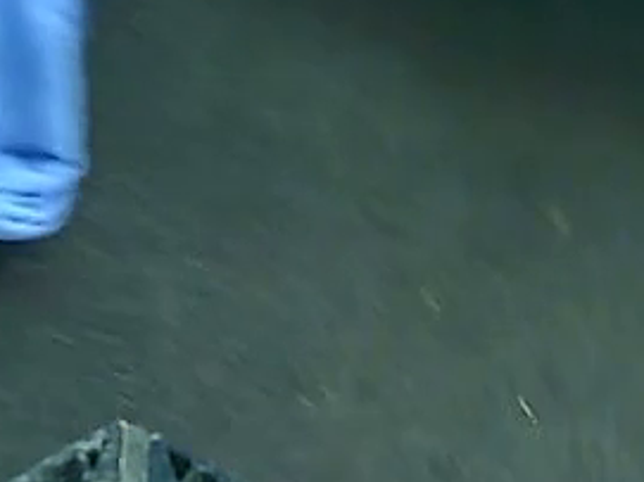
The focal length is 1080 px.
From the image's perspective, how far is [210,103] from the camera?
0.19 metres

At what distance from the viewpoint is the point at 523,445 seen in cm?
20.9

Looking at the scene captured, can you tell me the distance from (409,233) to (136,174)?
5.1 cm

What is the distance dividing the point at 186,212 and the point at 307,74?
0.108ft

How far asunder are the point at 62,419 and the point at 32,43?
0.07 meters

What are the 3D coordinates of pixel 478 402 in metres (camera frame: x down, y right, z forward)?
(0.030, 0.029, 0.207)

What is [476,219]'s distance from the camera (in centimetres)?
20.4

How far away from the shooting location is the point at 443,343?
20.5 cm

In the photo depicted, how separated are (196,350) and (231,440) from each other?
19 millimetres

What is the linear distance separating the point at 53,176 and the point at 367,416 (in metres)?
0.07

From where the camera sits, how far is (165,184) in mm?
193

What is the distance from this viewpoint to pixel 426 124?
0.20 metres

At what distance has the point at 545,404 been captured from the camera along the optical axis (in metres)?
0.21

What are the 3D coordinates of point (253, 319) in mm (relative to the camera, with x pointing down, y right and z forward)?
(14, -13, 198)

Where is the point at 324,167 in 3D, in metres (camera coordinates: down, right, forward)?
(-0.013, 0.000, 0.199)

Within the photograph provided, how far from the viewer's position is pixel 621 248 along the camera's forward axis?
0.21 metres

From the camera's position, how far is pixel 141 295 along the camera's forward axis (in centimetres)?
19.4

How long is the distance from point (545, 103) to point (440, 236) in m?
0.03
